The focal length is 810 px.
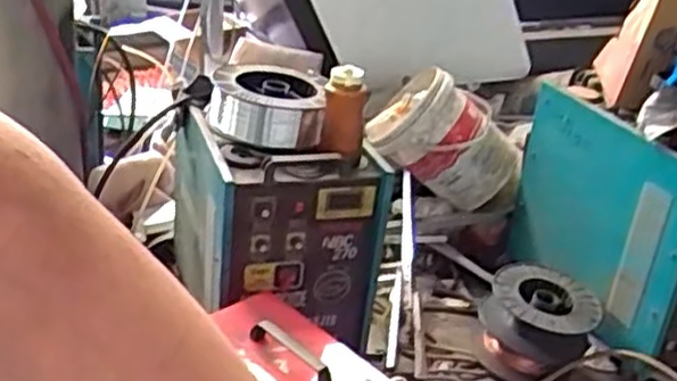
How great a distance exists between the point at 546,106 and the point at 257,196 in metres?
1.030

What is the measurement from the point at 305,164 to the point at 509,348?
0.816 m

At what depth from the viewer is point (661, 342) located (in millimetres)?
2036

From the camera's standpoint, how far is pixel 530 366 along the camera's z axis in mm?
2090

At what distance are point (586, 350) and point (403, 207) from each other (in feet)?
2.390

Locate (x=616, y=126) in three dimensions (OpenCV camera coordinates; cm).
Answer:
(66.8, -15.4, 209.8)

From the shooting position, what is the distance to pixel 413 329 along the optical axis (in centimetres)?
218.6

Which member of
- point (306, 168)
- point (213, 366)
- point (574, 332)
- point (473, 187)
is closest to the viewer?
point (213, 366)

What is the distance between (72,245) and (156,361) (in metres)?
0.056

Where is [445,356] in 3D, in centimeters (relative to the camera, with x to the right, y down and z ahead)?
(26.9, 42.7, 212.8)

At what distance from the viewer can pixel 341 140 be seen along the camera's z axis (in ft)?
5.913

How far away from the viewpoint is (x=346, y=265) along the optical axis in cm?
179.1

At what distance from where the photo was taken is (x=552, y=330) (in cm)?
202.5

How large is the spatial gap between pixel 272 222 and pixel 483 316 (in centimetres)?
81.2

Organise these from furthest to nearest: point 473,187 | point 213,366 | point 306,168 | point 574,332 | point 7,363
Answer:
1. point 473,187
2. point 574,332
3. point 306,168
4. point 213,366
5. point 7,363

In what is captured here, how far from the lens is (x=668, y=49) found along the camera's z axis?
200.9cm

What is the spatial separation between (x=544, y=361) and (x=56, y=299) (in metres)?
1.926

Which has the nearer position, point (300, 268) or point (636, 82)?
point (300, 268)

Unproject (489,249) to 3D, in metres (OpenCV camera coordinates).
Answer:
(0.458, 0.184, 2.582)

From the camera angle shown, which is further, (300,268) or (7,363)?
(300,268)

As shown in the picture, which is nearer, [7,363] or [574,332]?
[7,363]

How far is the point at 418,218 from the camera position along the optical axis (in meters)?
2.556

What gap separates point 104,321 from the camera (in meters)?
0.283
